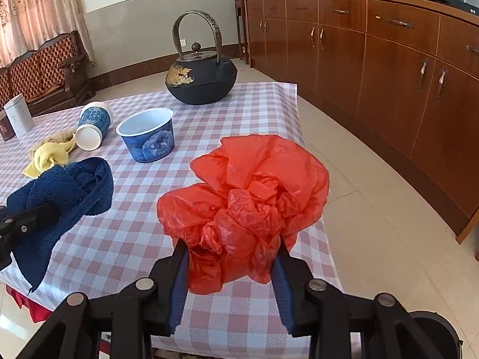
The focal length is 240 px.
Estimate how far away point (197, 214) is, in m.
0.104
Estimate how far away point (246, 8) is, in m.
1.856
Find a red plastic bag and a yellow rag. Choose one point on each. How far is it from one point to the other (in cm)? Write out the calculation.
Red plastic bag: pixel (264, 189), depth ≈ 9.9 cm
Yellow rag: pixel (53, 150), depth ≈ 30.8 cm
Offset across the image ≈ 30.5 cm
Depth offset = 30.8 − 9.9 = 20.9 cm
Straight-line distance = √(offset across the image² + depth offset²) = √(30.5² + 20.9²) = 37.0 cm
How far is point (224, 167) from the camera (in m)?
0.110
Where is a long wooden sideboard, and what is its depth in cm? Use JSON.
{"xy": [427, 105], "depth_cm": 62.6}
